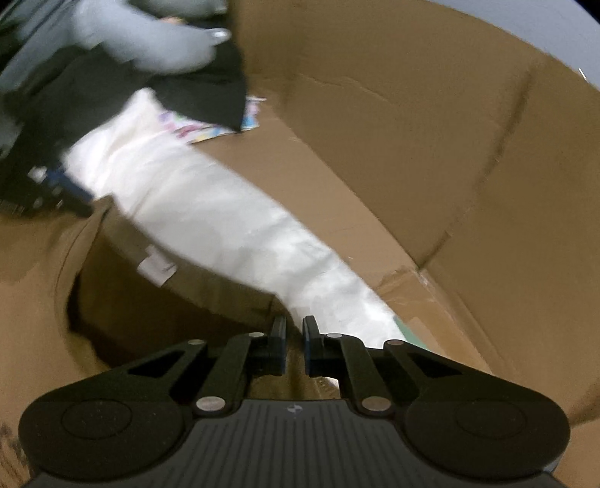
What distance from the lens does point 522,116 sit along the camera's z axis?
13.1cm

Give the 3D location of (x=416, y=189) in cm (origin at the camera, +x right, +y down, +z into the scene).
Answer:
(10.3, -4.9, 23.9)

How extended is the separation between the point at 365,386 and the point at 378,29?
0.967 ft

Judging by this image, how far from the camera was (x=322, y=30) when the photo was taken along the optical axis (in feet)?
0.89

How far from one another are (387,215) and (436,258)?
67 mm

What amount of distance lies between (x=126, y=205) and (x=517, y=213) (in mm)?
309

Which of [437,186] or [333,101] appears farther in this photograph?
[333,101]

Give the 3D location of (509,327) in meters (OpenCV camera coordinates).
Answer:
(0.163, 0.062, 0.171)

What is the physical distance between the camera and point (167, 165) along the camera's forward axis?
256 millimetres

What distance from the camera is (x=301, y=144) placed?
0.35 meters

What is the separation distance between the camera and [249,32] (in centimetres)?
36.2

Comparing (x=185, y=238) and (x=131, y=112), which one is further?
(x=131, y=112)

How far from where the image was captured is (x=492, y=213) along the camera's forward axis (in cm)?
17.5

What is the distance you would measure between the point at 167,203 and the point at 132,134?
4.46 inches

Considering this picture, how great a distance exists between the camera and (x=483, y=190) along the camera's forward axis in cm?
17.8

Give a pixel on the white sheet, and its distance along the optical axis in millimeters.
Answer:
(231, 226), 224 millimeters

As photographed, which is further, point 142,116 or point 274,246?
point 142,116

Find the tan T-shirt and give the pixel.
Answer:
(38,271)

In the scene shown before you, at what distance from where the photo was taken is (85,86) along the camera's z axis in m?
0.22

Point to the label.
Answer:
[155, 268]
